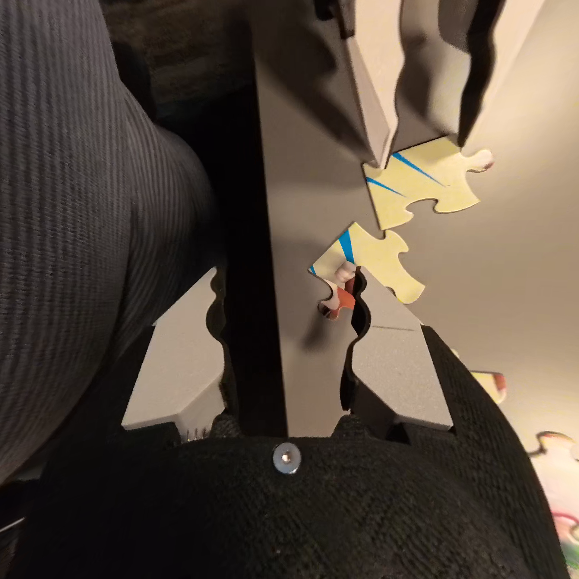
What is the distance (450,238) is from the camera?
0.480 ft

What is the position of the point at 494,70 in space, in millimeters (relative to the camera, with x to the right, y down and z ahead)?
(95, -102, 113)

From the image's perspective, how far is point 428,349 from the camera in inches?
3.15

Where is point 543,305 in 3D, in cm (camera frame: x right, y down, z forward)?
(14.5, 0.9, 13.9)

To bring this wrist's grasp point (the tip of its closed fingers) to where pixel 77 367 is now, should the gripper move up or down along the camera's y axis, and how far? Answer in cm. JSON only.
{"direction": "down", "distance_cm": 4.9}

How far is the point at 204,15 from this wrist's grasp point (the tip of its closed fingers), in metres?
1.297

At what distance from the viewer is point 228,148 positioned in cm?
26.2

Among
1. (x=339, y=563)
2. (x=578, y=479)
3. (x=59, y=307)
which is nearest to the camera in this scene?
(x=339, y=563)

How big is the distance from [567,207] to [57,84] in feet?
0.831

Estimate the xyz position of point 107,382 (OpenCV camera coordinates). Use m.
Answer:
(-0.052, 0.027, 0.070)

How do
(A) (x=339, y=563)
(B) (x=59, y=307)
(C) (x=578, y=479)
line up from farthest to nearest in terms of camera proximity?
(C) (x=578, y=479) → (B) (x=59, y=307) → (A) (x=339, y=563)

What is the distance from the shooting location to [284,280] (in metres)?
0.161

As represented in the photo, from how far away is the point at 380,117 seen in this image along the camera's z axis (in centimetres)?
12.3

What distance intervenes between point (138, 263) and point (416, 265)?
0.165 metres

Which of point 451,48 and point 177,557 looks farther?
point 451,48

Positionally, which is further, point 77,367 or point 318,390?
point 318,390

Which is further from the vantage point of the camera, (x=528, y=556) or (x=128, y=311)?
(x=128, y=311)

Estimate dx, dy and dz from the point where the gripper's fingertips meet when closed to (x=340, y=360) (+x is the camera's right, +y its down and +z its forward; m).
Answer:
(0.033, 0.059, 0.002)

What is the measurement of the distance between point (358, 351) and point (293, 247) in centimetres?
9.7

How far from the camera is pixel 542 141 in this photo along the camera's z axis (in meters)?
0.140

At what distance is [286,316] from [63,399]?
0.118 m

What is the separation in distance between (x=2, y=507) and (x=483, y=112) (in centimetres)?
52.3

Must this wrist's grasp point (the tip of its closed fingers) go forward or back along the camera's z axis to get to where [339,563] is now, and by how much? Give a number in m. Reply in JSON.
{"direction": "back", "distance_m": 0.115}

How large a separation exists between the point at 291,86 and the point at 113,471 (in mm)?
210

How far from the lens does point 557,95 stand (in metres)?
0.139

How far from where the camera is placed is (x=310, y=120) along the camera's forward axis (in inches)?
6.30

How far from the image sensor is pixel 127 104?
14.3 centimetres
